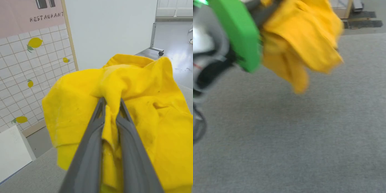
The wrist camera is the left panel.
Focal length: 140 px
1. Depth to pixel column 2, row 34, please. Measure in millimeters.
About 574 mm.
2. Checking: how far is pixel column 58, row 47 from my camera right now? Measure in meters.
Around 0.752 m.
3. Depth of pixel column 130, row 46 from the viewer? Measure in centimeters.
It's roughly 136.5 cm from the lens.
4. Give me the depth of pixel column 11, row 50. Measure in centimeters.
Looks like 62.5 cm.
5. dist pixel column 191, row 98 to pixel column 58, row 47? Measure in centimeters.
Straight line: 71.9 cm.
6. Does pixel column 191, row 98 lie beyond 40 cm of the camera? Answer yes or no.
Yes.
